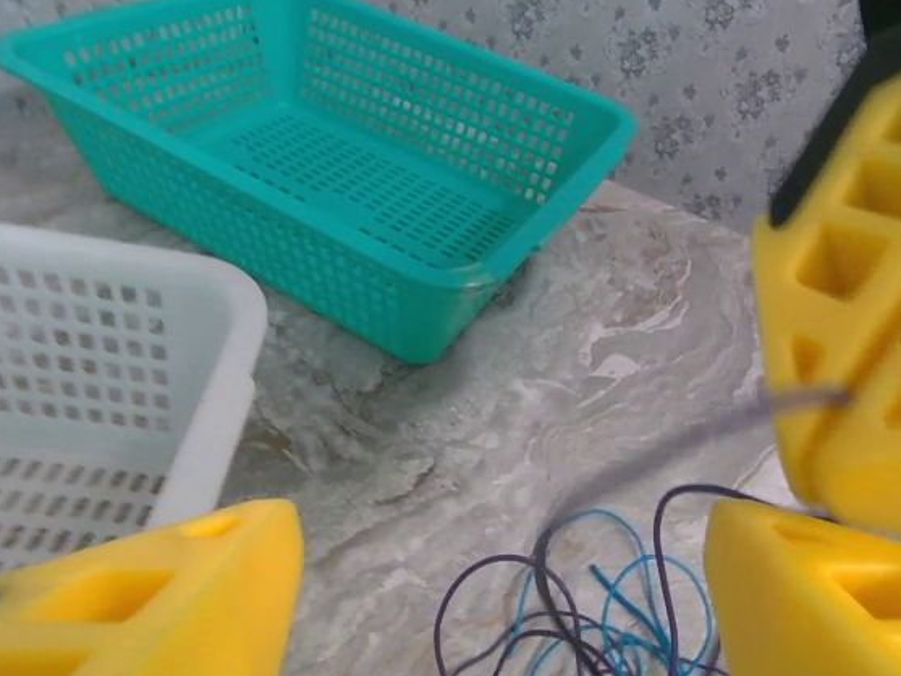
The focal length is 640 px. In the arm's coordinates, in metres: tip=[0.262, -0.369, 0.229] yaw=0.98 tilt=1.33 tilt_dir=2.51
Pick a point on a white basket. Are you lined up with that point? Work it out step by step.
White basket: pixel (114, 351)
Going straight down, the gripper lands: below the picture
Gap right in the picture: about -0.156 m
Gap up in the picture: about 0.157 m
Picture right, in the arm's axes = (cos(yaw), sin(yaw)) = (cos(0.98), sin(0.98)) = (0.557, 0.830)
Picture up, in the arm's axes = (-sin(yaw), cos(yaw)) = (-0.830, 0.557)
Move = gap right * picture right + gap up * picture up = -0.156 * (0.557, 0.830) + 0.157 * (-0.830, 0.557) = (-0.217, -0.042) m
Target = tip + move = (0.262, -0.369) + (-0.217, -0.042) = (0.045, -0.411) m
Distance to move = sqrt((-0.217)^2 + (-0.042)^2) = 0.221 m
Lined up (within 0.02 m)? 0.221 >= 0.02, so no
